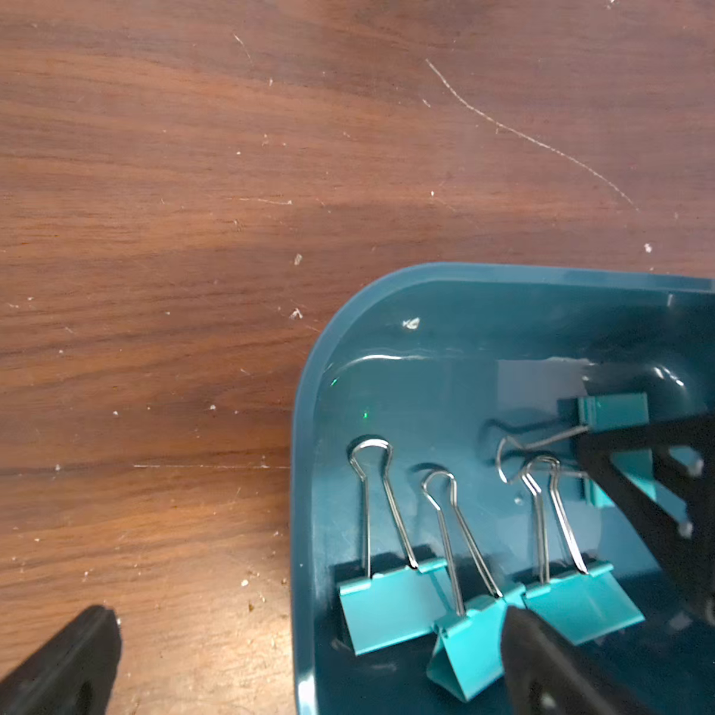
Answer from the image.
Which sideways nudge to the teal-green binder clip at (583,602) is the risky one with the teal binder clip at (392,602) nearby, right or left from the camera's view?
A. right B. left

B

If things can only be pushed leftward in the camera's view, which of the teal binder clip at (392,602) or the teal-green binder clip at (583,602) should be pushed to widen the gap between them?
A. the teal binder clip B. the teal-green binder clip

A

